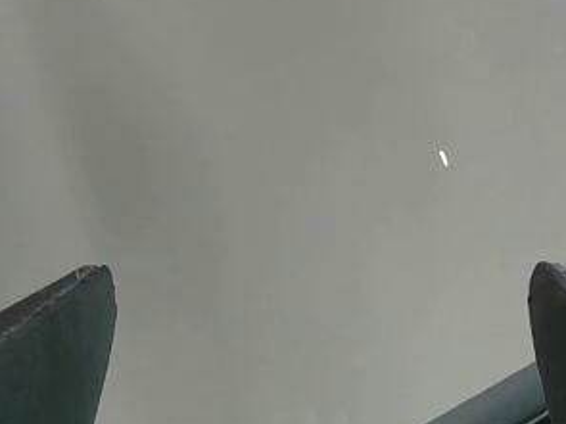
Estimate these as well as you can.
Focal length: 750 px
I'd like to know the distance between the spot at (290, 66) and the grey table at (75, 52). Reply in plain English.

Looks like 0.091 m.

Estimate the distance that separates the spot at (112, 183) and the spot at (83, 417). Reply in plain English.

~0.172 m

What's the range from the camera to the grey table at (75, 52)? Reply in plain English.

0.289 m from the camera.

